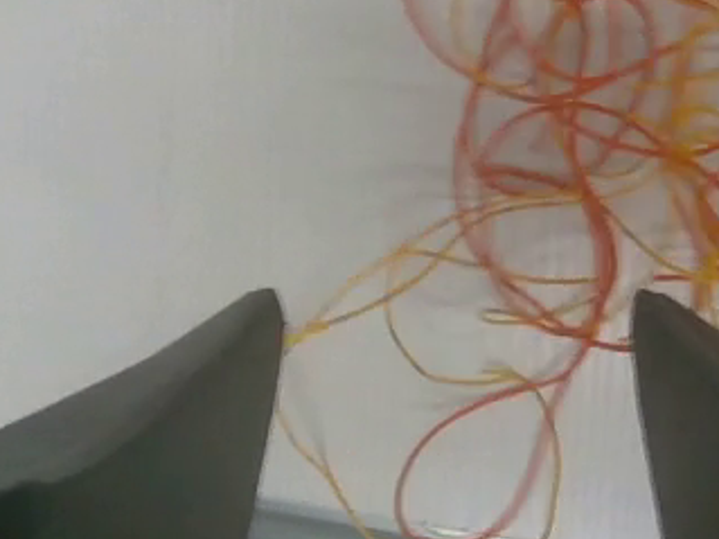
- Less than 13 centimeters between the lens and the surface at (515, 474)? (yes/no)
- No
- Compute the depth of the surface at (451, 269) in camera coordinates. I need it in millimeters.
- 290 millimeters
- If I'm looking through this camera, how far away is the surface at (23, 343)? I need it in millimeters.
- 350 millimeters
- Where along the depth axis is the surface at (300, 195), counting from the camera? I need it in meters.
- 0.298 meters
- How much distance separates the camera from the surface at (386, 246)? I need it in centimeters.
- 29.5 centimeters
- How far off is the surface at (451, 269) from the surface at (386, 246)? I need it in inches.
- 0.9 inches
